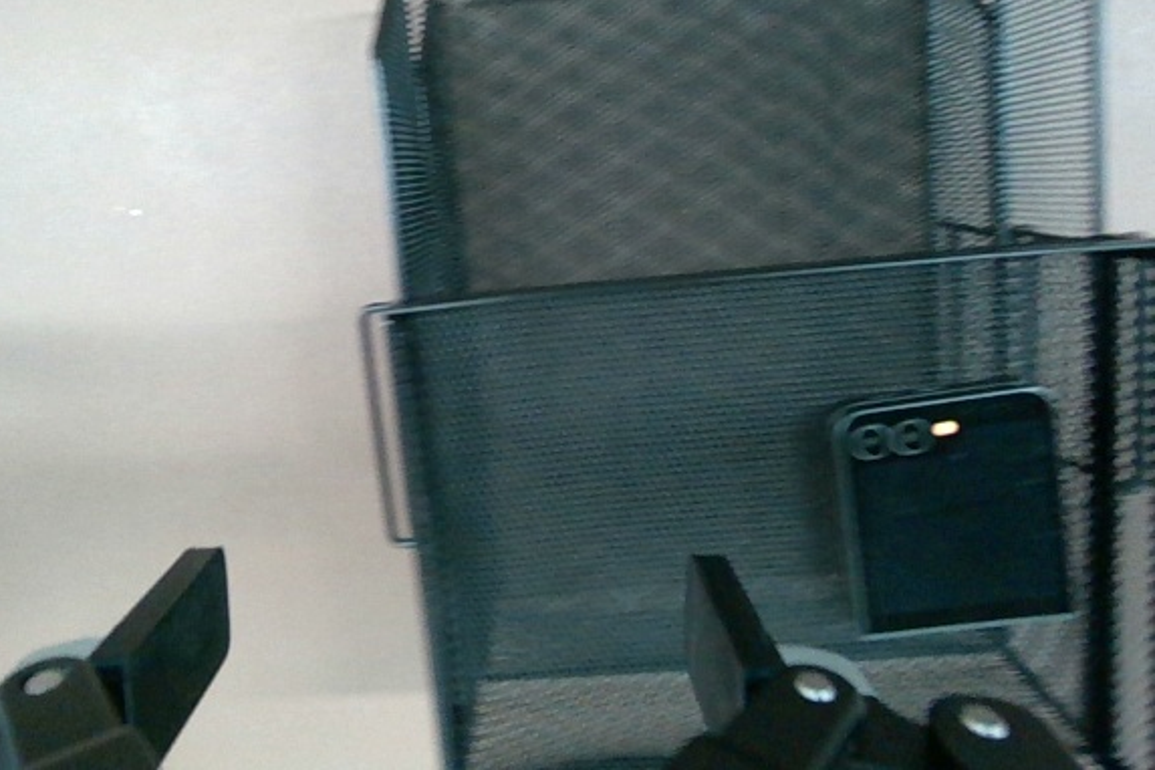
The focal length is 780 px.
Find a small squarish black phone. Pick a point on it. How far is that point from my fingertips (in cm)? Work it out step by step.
Where the fingertips would meet: pixel (463, 573), depth ≈ 16.4 cm
Small squarish black phone: pixel (952, 508), depth ≈ 26.1 cm
Forward = object depth - fingertip depth = 26.1 - 16.4 = 9.7 cm
Right of the fingertips ≈ 15.9 cm
Down from the fingertips ≈ 1.5 cm
Total distance = √(forward² + right² + down²) = √(9.7² + 15.9² + 1.5²) = 18.7 cm
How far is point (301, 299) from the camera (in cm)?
40.8
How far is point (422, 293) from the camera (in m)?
0.305
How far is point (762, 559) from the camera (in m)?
0.410
